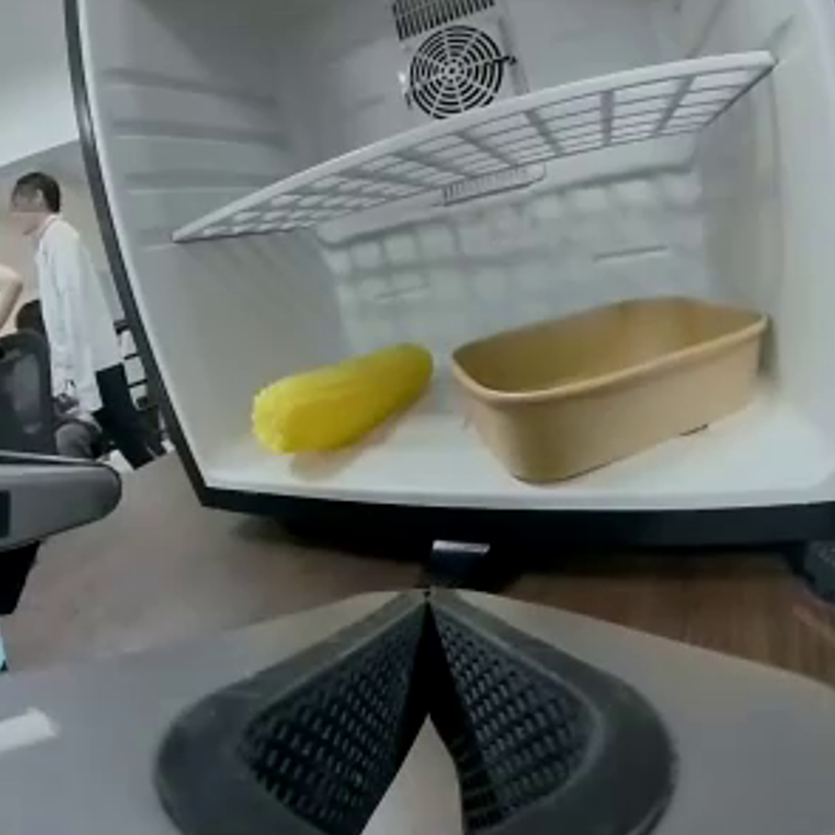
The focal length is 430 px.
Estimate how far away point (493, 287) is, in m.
0.378
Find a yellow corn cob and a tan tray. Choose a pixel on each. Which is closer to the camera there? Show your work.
Yellow corn cob: pixel (326, 409), depth ≈ 26.2 cm
Tan tray: pixel (573, 392), depth ≈ 16.8 cm
Comparison: 16.8 < 26.2
Closer: tan tray
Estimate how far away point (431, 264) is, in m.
0.393
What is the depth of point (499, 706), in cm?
7.3
